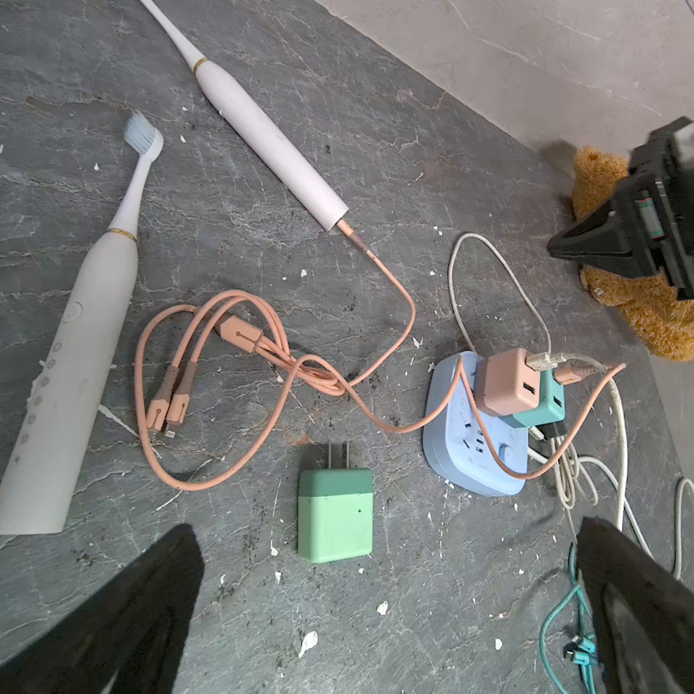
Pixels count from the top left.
For alignment with the blue power strip, is a left correction of the hand required? Answer: No
How far forward is the toothbrush at (67,388), measured from the fingertips along where the gripper points? Tell me briefly. Answer: Roughly 8 cm ahead of the tips.
What lateral offset separates the teal adapter from the gripper's fingertips? Tell me briefly. Answer: Something like 12 cm right.
Operator question: is the toothbrush at (67,388) to the gripper's left in this view? Answer: Yes
Forward gap along the gripper's axis between gripper tips and the teal adapter? Tell me briefly. Answer: Approximately 17 cm.
Along the tool's pointing axis, how far past the tip is the blue power strip? Answer in a sentence. Answer: It's 16 cm.
